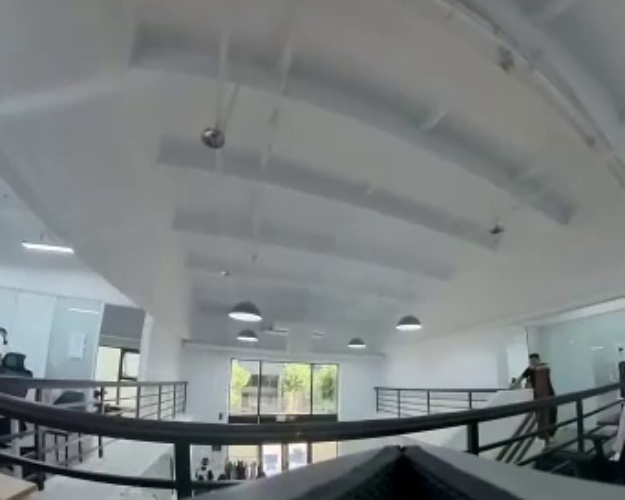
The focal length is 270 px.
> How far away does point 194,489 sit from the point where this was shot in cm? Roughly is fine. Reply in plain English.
Somewhere near 83 cm.
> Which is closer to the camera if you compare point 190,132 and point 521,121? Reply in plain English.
It looks like point 521,121 is nearer.
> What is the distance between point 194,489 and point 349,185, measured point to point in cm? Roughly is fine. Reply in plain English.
384 cm or so.
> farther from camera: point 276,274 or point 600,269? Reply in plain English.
Looks like point 276,274.
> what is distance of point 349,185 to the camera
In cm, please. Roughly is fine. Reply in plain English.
Looks like 405 cm.
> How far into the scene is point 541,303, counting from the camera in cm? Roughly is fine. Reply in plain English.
Roughly 352 cm.
